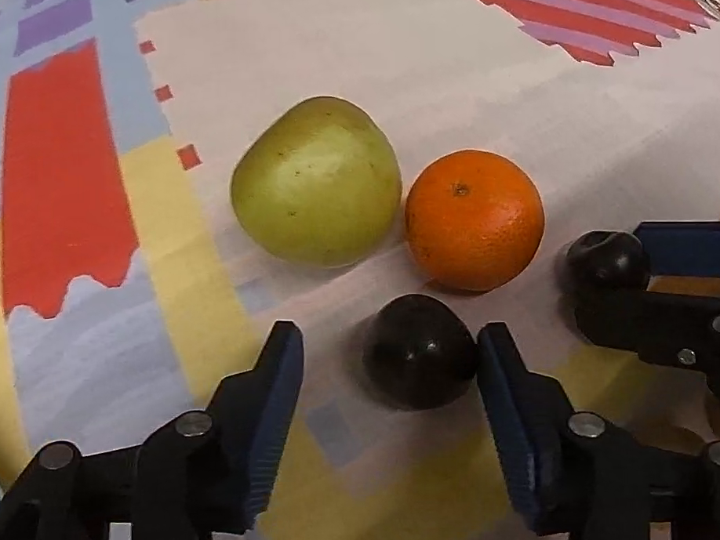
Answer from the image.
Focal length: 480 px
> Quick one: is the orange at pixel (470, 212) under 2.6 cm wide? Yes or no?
no
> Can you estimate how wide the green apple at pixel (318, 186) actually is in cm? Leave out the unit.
4.5
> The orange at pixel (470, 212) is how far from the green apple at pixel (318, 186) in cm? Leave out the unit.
4.1
